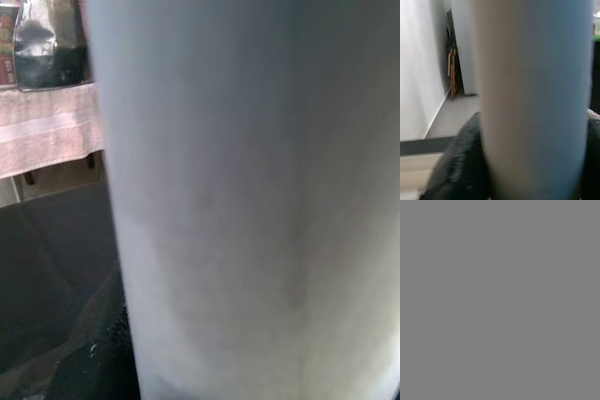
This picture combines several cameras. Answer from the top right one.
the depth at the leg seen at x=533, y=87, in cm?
It's 5.3 cm away.
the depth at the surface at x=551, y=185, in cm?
It's 6.0 cm away.
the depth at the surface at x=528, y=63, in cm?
It's 5.1 cm away.
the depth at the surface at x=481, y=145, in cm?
It's 6.8 cm away.
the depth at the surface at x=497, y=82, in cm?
It's 5.6 cm away.
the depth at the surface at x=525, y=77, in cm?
It's 5.2 cm away.
